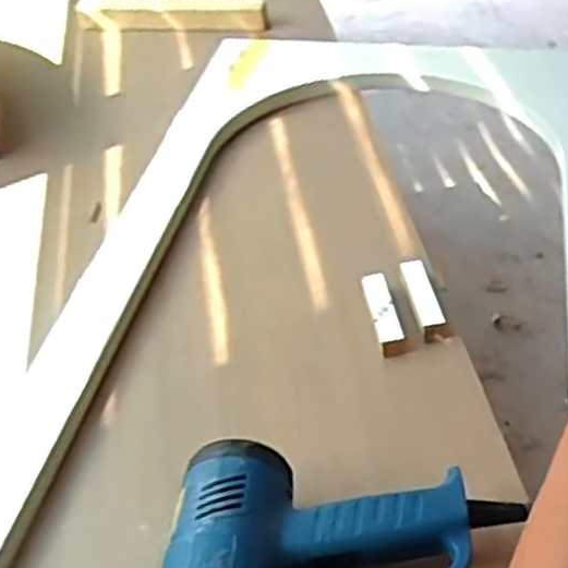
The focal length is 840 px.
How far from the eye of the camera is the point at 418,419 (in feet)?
2.20

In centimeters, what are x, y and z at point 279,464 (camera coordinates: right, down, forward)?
(-0.2, 11.9, 53.9)

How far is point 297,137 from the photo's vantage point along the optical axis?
104.4 centimetres

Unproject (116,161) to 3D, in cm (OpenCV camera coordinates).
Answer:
(-18.1, -13.1, 100.4)

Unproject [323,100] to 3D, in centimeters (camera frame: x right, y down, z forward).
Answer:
(5.4, -22.0, 107.4)

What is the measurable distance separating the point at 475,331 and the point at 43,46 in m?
1.02

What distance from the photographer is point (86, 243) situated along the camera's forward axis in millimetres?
871

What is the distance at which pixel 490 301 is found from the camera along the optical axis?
1952 millimetres

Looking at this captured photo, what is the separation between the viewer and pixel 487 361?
173.2 cm

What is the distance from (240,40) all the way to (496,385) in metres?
0.90

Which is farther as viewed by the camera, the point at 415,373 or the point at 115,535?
the point at 415,373

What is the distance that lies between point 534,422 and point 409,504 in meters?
1.21

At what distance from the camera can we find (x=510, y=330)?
5.976 feet

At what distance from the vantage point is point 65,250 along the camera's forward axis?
2.769ft

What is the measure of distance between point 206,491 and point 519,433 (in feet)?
4.01

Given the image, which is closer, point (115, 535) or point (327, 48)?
point (115, 535)

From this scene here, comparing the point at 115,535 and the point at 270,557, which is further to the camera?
the point at 115,535

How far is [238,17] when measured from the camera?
1.24m

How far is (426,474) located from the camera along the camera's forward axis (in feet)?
2.12

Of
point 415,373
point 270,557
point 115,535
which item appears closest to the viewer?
point 270,557

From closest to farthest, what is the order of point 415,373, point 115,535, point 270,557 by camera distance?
point 270,557
point 115,535
point 415,373

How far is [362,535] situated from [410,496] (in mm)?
40

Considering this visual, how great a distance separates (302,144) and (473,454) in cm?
52.1
